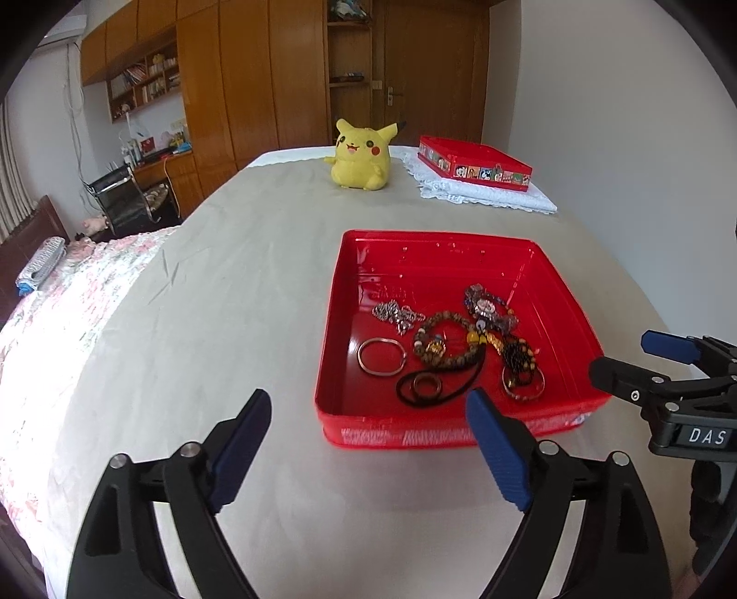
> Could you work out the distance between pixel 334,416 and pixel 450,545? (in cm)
13.9cm.
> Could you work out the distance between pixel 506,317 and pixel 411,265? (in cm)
13.6cm.
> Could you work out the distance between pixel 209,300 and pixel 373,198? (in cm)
37.5cm.
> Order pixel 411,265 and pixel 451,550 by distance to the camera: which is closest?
Pixel 451,550.
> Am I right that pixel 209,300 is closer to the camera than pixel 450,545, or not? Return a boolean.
False
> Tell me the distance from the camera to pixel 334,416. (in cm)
16.6cm.
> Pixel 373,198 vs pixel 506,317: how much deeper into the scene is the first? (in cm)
24.7cm.
